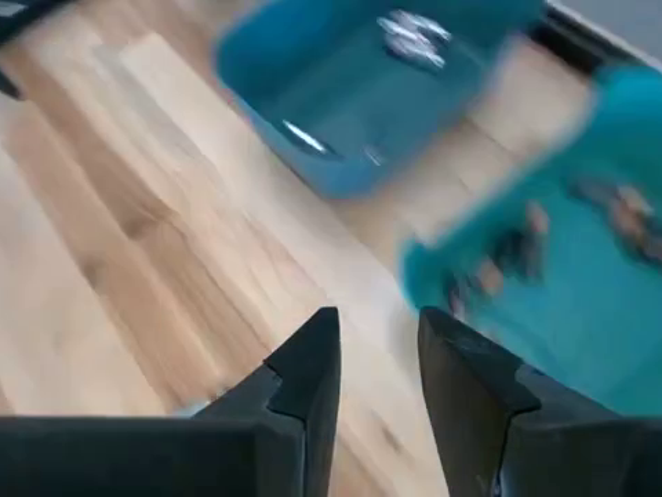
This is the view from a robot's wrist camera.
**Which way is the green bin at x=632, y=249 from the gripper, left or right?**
right

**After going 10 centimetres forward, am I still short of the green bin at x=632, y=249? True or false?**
true

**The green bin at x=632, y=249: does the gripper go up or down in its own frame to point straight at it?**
down

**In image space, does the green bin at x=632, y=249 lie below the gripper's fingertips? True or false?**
false

